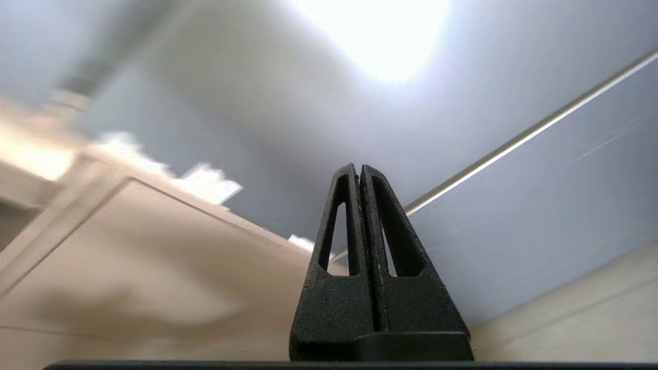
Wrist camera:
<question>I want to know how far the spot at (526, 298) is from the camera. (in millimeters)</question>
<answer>982</answer>
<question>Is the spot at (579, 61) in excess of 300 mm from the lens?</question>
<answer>yes</answer>
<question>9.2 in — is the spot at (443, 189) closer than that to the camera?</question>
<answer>no</answer>
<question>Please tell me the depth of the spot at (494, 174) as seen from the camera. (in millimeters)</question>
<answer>532</answer>
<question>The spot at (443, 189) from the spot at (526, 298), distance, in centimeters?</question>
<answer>68.7</answer>
